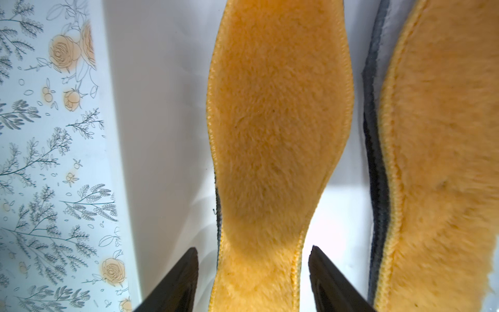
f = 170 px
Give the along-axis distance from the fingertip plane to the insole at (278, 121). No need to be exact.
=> 3 cm
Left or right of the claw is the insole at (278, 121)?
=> right
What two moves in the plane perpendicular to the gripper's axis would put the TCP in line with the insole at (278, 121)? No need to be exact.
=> 1 cm right, 6 cm up
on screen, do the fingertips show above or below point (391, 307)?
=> above
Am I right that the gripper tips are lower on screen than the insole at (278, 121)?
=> yes
